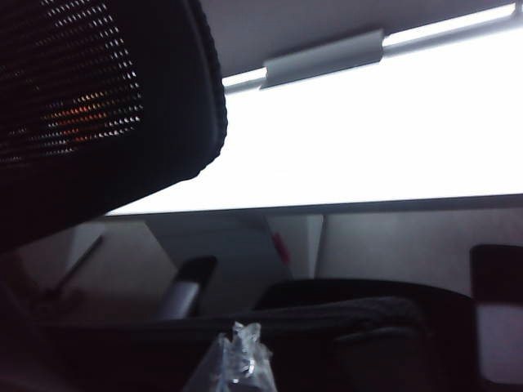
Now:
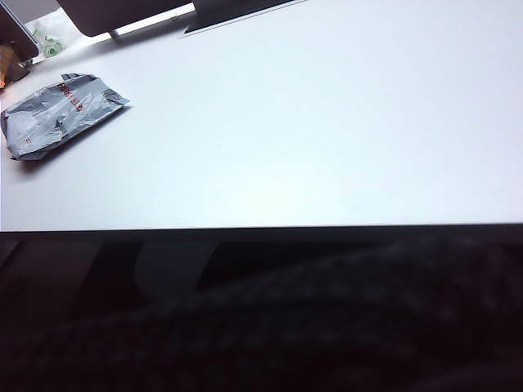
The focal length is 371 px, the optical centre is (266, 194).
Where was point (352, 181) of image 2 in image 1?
[387, 177]
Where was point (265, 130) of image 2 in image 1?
[328, 150]
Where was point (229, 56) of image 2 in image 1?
[298, 105]
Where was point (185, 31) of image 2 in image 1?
[261, 87]
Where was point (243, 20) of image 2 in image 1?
[307, 81]
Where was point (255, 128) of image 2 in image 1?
[320, 149]
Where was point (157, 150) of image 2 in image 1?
[250, 162]
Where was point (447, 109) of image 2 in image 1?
[449, 138]
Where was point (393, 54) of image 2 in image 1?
[418, 106]
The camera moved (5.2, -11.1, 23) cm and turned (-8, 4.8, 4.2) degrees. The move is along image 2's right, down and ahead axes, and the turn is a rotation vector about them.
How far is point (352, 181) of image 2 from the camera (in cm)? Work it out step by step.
Same point in image 1: (387, 177)
Lens distortion: small
Corrected for the turn = (387, 177) rotated by (8, -4.8, -4.2) degrees = (352, 118)
Disparity in y = 118 − 181 = -63 px
Pixels from centre = 118 − 194 = -76 px
Depth = (focal length × move down − pixels from centre × move ahead) / disparity = (371 × (-11.1) − (-76) × 23) / (-63) = (-4118.1 − (-1748)) / (-63) = -2370.1 / (-63) = 37.6 cm
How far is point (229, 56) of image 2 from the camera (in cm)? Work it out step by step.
Same point in image 1: (298, 105)
Lens distortion: small
Corrected for the turn = (298, 105) rotated by (8, -4.8, -4.2) degrees = (259, 47)
Disparity in x = 259 − 229 = 30 px
Pixels from centre = 259 − 266 = -7 px
Depth = (focal length × move right − pixels from centre × move ahead) / disparity = (371 × 5.2 − (-7) × 23) / 30 = (1929.2 − (-161)) / 30 = 2090.2 / 30 = 69.7 cm
